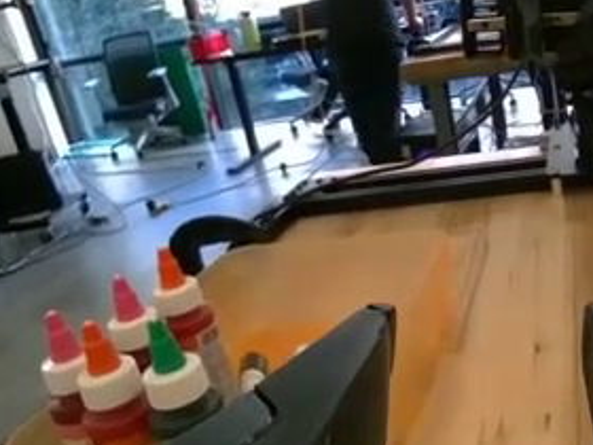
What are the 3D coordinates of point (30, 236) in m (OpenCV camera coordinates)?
(-1.499, 0.079, 4.305)

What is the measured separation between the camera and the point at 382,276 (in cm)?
52.1

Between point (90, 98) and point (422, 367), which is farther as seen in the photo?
point (90, 98)

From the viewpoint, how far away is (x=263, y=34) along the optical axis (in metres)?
4.627

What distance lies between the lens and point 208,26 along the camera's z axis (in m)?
4.863

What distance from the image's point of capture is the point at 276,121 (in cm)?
497.5

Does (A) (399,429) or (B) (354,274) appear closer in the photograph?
(A) (399,429)

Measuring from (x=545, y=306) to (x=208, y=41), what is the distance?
14.395 feet

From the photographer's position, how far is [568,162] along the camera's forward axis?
2.335 ft

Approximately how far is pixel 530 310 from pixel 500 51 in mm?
229

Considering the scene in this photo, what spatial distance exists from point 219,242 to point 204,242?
0.015 metres

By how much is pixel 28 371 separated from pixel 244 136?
2.834m

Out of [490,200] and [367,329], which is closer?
[367,329]

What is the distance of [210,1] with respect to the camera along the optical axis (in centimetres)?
485.2

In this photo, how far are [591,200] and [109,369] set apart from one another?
500mm

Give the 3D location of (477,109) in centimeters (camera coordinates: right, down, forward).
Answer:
(69.6, -43.7, 256.8)

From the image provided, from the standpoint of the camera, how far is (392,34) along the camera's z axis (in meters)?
3.054

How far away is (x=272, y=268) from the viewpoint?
1.851 ft

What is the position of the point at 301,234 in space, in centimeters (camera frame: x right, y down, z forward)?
(0.9, 1.3, 77.2)

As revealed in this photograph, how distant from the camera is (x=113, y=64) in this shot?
5.209 metres

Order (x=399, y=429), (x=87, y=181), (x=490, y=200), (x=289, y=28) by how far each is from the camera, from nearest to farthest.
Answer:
(x=399, y=429) < (x=490, y=200) < (x=289, y=28) < (x=87, y=181)

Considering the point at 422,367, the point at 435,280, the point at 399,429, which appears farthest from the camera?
the point at 435,280

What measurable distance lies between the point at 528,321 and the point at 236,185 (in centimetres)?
387.0
